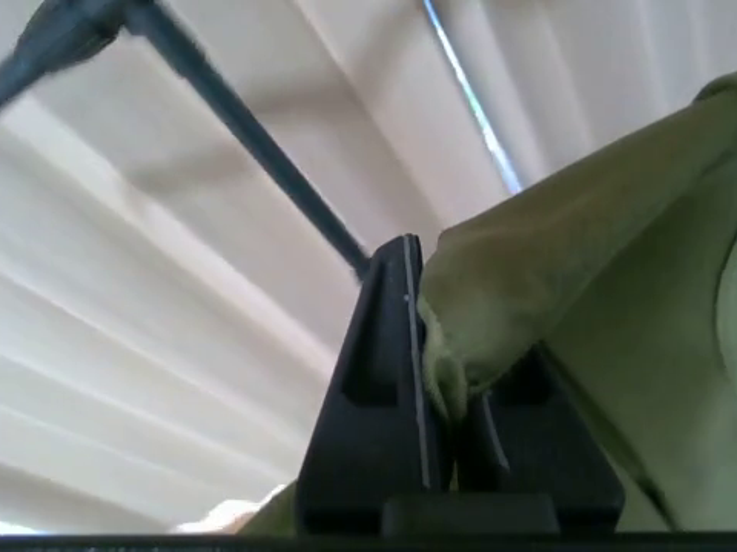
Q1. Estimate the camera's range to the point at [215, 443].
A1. 1057 millimetres

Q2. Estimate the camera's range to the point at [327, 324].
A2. 799 millimetres

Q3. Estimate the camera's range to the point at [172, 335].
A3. 792 millimetres

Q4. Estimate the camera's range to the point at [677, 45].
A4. 527 millimetres

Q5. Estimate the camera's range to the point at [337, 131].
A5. 546 millimetres

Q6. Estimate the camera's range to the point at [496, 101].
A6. 546 millimetres

